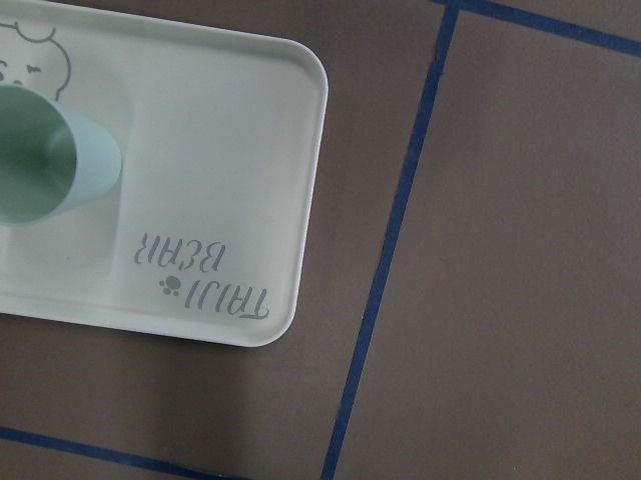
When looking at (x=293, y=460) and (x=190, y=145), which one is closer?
(x=190, y=145)

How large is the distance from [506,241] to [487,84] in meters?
0.118

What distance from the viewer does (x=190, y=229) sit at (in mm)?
346

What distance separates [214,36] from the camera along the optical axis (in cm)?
32.4

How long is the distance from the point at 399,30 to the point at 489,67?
71mm

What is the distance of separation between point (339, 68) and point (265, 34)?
0.057 meters

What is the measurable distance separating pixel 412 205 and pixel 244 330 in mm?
160

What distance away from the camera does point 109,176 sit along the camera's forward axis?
0.317 metres

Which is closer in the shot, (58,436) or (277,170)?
(277,170)

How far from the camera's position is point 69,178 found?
13.25 inches

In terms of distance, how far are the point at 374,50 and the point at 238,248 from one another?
175 mm

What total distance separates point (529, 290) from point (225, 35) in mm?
295

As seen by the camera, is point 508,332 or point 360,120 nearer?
point 360,120

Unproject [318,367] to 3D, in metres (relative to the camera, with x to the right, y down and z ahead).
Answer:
(-0.002, 0.102, 0.365)

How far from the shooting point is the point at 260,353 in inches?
14.26

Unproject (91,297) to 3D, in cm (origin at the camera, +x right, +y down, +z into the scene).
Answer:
(-17.5, 4.5, 35.2)

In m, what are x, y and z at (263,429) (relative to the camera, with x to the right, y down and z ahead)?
(-0.046, 0.153, 0.371)

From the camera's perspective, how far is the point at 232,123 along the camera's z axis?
336 millimetres

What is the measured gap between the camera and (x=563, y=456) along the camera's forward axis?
0.381m

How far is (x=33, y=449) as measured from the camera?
367mm

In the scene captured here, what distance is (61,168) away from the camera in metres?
0.336
